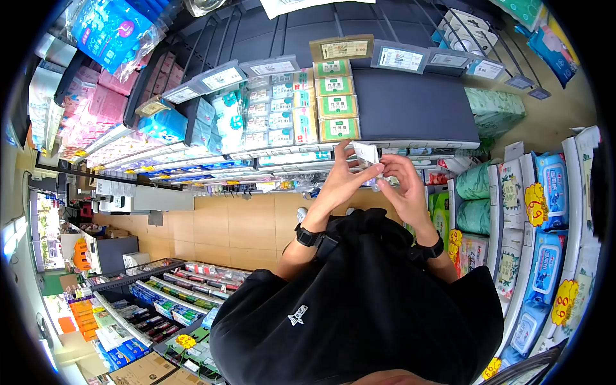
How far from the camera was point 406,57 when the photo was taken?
0.191m

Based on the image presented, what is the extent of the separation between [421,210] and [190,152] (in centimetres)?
70.3

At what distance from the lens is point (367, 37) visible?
7.12 inches

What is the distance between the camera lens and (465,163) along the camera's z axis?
84.9cm

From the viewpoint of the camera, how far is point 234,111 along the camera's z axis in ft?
1.900

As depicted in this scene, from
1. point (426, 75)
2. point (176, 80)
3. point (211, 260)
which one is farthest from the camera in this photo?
point (211, 260)

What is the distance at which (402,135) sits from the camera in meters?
0.563

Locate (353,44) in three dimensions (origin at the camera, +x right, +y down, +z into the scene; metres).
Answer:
(0.061, -0.184, 0.193)

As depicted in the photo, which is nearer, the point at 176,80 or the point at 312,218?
the point at 312,218

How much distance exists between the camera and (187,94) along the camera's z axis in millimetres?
273

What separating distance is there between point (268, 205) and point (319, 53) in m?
1.600

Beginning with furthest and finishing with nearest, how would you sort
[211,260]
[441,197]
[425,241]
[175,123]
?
[211,260], [441,197], [175,123], [425,241]

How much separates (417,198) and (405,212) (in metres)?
0.033

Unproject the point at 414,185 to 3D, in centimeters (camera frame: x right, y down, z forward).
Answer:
(19.7, -1.1, 31.6)

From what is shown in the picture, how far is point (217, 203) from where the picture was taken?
1793mm

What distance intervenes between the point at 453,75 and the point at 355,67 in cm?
40.8

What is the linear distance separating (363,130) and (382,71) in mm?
245

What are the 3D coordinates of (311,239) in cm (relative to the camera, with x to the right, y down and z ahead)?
(1.4, 9.8, 40.5)

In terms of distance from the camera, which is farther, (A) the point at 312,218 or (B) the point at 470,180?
(B) the point at 470,180

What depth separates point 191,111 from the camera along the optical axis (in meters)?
0.478

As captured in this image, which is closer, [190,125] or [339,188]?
[339,188]

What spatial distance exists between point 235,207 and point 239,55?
1.505 meters

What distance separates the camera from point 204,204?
5.997 ft
